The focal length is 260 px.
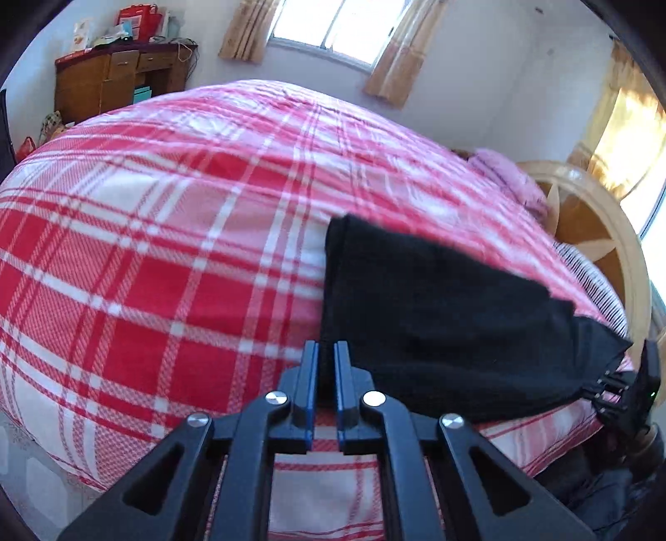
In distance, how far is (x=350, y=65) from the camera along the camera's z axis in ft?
4.966

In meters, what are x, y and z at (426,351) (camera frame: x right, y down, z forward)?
(0.062, 0.042, 0.145)

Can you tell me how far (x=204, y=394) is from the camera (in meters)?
0.100

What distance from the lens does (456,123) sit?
5.887 feet

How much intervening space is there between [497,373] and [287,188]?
224 millimetres

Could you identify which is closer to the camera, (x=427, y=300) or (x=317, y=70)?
(x=427, y=300)

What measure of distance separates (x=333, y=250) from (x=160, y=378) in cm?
12.9

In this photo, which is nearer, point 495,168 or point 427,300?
point 427,300

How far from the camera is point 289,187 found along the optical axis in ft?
0.652

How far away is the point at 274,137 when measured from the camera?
0.279m

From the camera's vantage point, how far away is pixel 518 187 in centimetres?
103.2

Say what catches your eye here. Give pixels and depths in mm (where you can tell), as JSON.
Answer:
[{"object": "wooden cabinet", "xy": [115, 79]}, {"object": "bed", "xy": [165, 249], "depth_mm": 124}, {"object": "black pants", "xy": [437, 316], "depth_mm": 163}]

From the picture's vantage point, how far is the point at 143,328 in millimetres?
101

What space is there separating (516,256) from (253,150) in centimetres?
45.4

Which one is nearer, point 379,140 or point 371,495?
point 371,495

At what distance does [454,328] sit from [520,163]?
2.092 meters

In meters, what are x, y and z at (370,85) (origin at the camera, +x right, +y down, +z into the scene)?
(0.362, -1.602, 1.571)

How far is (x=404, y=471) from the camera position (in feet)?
0.156
